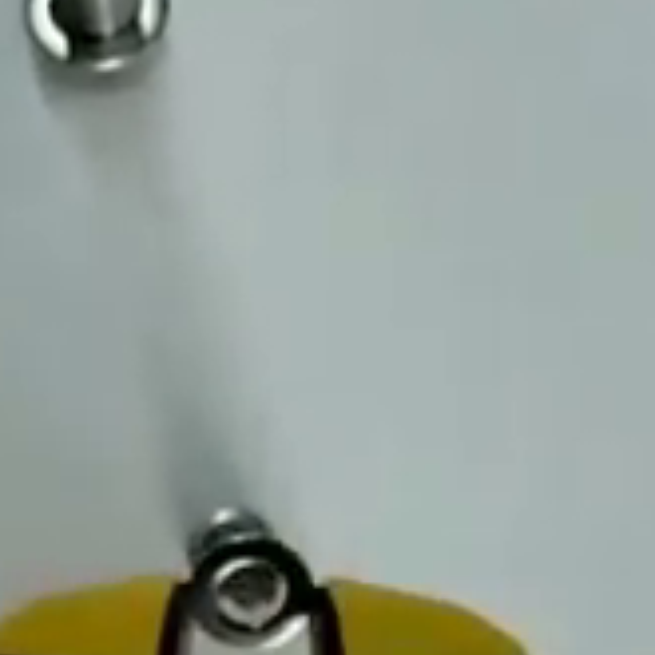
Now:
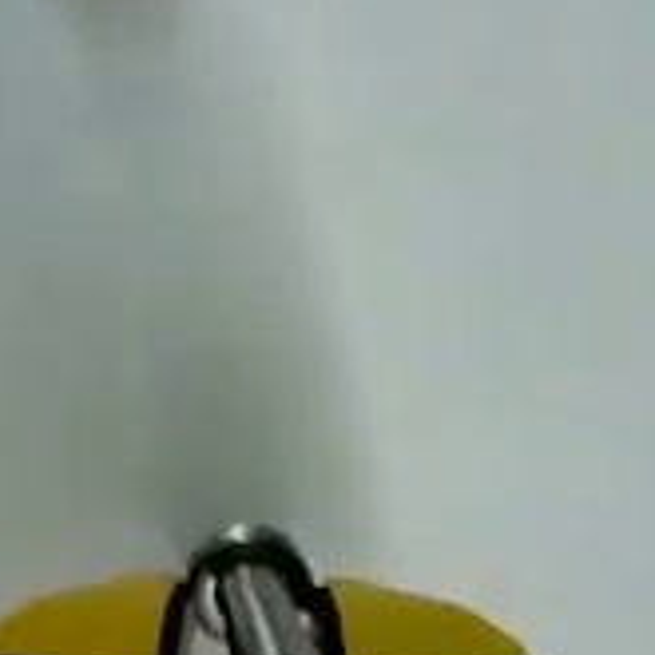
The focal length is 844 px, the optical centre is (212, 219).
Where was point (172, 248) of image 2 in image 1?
[162, 304]
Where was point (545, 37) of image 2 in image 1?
[438, 128]
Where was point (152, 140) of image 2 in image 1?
[143, 226]
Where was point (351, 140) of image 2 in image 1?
[290, 218]
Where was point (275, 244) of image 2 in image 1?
[238, 297]
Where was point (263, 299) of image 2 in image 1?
[231, 338]
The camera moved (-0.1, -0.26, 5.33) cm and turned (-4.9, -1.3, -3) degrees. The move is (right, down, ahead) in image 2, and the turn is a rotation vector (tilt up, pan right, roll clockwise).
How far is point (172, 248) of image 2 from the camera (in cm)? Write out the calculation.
In image 1: (162, 304)
Lens distortion: small
Corrected for the turn = (162, 304) rotated by (4.9, 1.3, 3) degrees = (179, 229)
Parallax in y = 229 − 248 = -19 px
Pixels from centre = 229 − 219 = 10 px
Depth = (focal length × move down − pixels from centre × move ahead) ÷ parallax = (844 × (-0.26) − 10 × 5.33) ÷ (-19) = (-219.44 − 53.3) ÷ (-19) = -272.74 ÷ (-19) = 14.4 cm
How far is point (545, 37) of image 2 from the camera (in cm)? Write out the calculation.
In image 1: (438, 128)
Lens distortion: too large to triangulate
Depth by eye ≈ 15.6 cm
